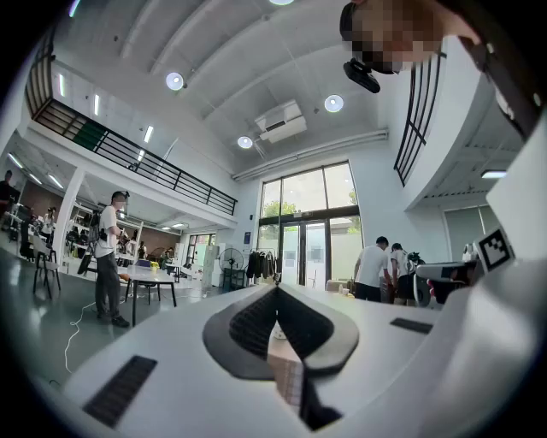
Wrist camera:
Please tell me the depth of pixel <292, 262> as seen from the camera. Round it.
Around 406 centimeters.
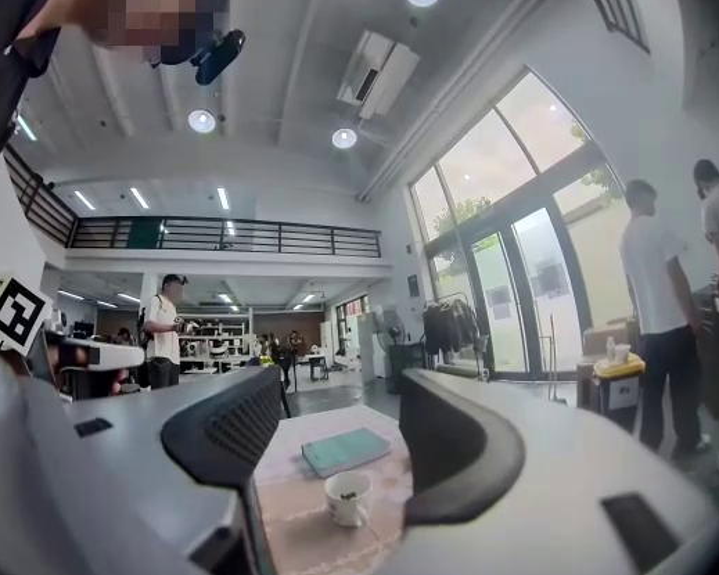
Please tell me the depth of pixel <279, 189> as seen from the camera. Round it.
Around 485 centimeters.
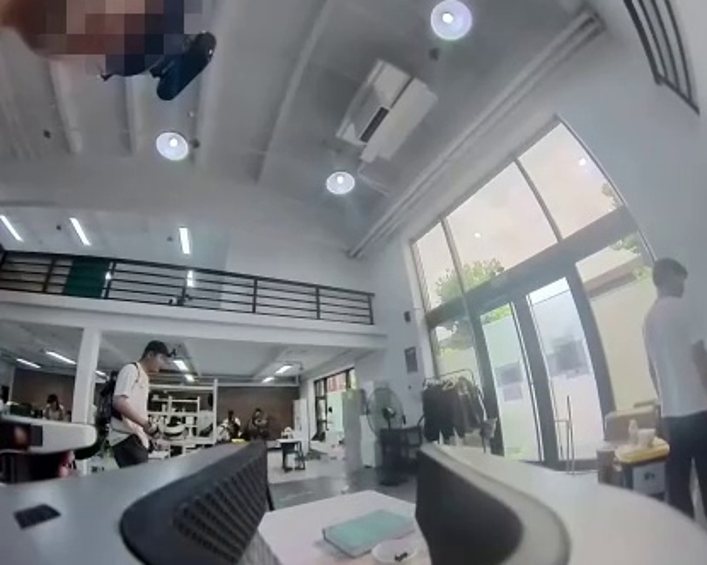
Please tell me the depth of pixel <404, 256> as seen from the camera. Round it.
Around 528 centimeters.
